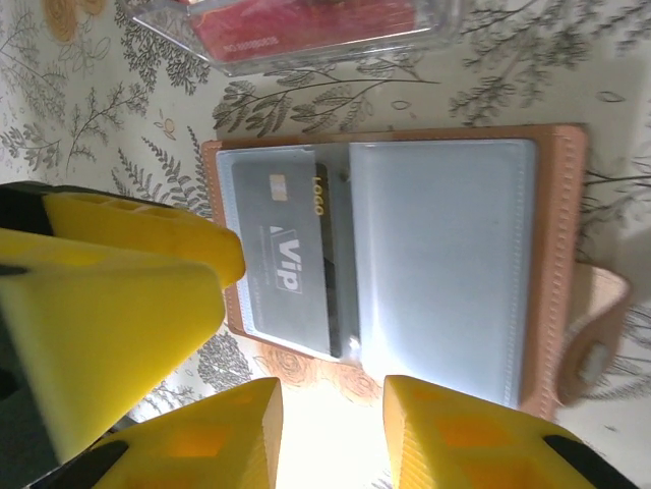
Of the card holder located at (448, 265) and the grey card located at (280, 260), which is a longer way from the camera?

grey card

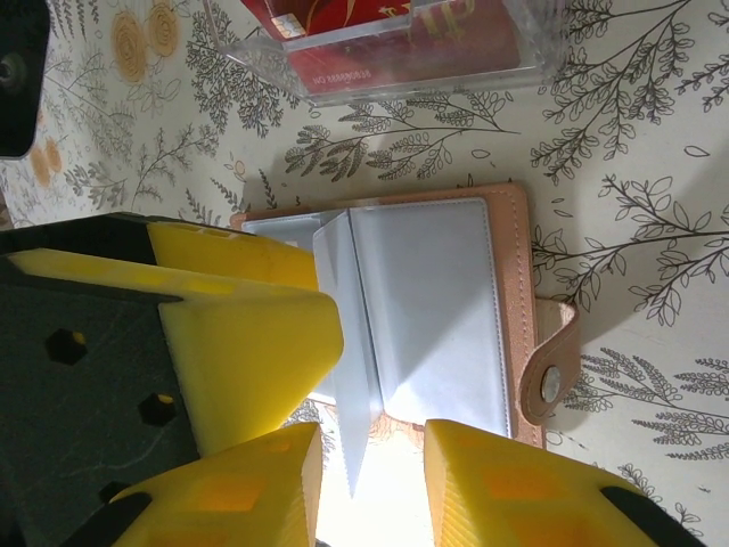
Of the spot at (457, 207) and the spot at (273, 466), which is a longer way from the camera?

spot at (457, 207)

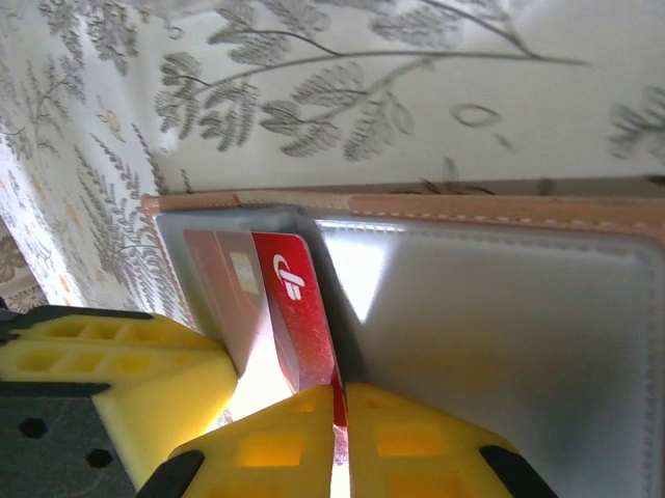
Of the spot at (432, 294) and the spot at (70, 272), which is a longer way from the camera?

spot at (70, 272)

